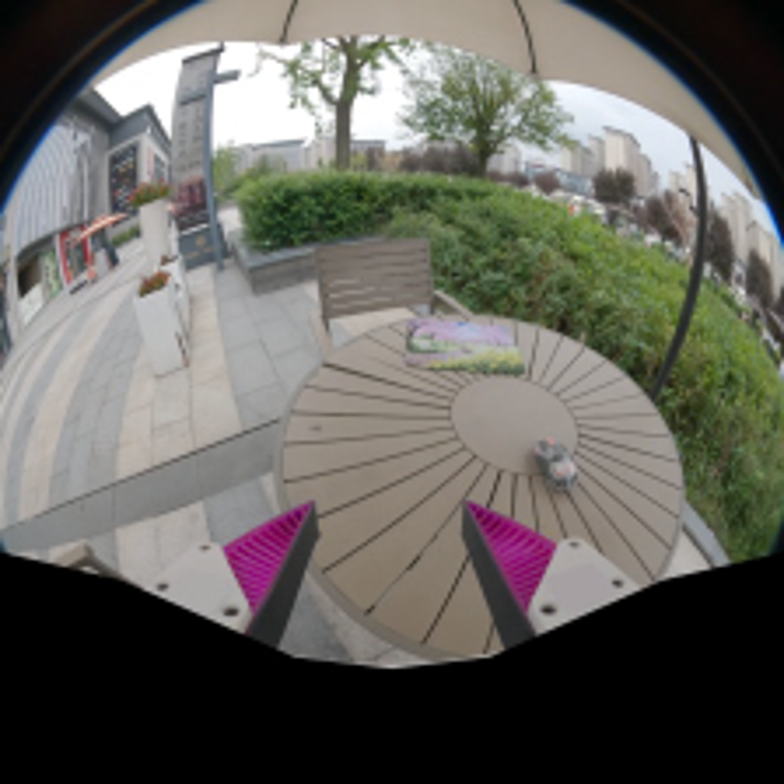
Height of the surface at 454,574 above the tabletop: 0.0 centimeters.
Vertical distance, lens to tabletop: 38.3 centimeters.
